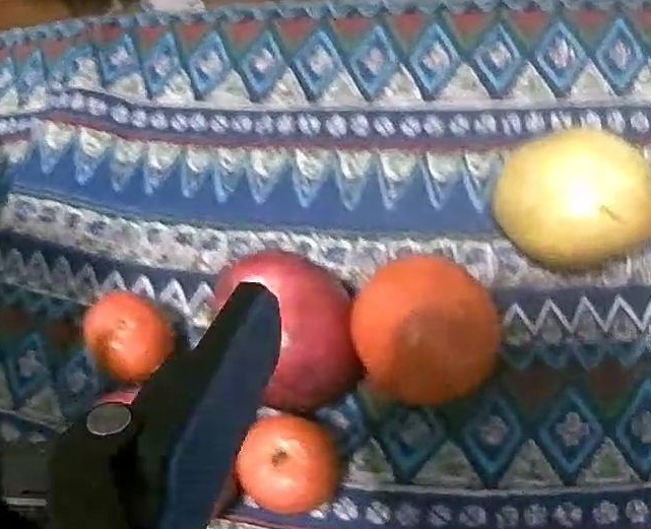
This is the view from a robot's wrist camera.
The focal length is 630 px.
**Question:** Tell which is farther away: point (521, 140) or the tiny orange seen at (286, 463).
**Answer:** point (521, 140)

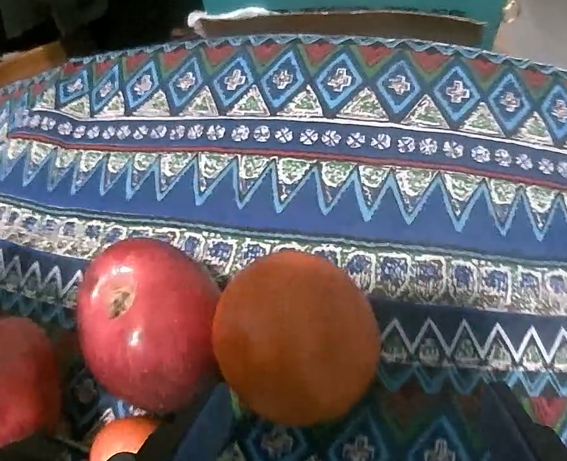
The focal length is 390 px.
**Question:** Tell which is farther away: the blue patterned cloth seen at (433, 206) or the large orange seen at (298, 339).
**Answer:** blue patterned cloth

